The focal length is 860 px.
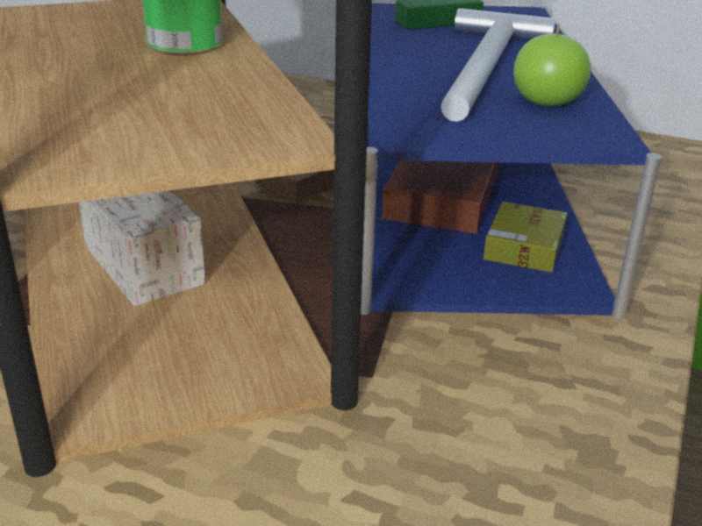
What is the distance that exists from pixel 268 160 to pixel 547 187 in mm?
527

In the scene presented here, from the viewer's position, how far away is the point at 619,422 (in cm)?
66.4

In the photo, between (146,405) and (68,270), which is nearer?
(146,405)

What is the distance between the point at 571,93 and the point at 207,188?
1.378 feet

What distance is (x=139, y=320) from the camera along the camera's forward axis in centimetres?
74.7

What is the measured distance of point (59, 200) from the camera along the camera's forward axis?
1.691 feet

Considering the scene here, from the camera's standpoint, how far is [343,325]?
24.64 inches

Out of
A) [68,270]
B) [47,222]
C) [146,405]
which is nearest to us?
[146,405]

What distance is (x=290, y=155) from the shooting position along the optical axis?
1.839 feet

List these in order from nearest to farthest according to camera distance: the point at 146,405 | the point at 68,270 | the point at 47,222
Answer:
the point at 146,405 < the point at 68,270 < the point at 47,222

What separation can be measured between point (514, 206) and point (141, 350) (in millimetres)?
413

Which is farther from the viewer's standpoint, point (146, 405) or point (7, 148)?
point (146, 405)

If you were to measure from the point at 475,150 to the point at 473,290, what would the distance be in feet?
0.504

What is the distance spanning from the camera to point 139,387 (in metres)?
0.669

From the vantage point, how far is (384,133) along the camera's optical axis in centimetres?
73.2

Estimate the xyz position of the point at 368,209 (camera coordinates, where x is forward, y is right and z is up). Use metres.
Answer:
(0.723, 0.015, 0.046)

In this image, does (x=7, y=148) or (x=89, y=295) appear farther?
(x=89, y=295)

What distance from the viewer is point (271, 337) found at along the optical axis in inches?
28.72

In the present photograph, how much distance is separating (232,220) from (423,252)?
207 millimetres

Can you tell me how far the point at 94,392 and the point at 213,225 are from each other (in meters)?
0.277

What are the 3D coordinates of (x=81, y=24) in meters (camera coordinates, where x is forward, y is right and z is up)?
(0.808, -0.255, 0.226)

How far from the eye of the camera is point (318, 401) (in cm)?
66.8

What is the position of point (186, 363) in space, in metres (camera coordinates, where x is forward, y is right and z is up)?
(0.697, -0.134, -0.082)
